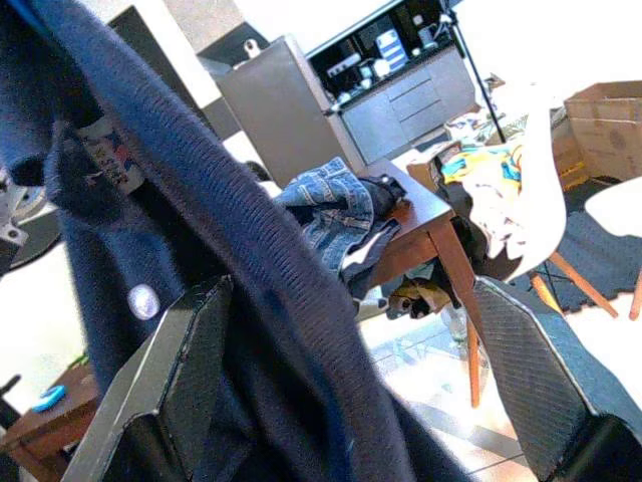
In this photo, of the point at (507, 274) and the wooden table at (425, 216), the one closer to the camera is the wooden table at (425, 216).
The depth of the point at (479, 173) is 90.9cm.
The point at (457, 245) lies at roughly 73.2cm from the camera.
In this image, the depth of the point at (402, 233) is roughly 71.9cm.
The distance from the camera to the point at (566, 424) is 7.0cm.
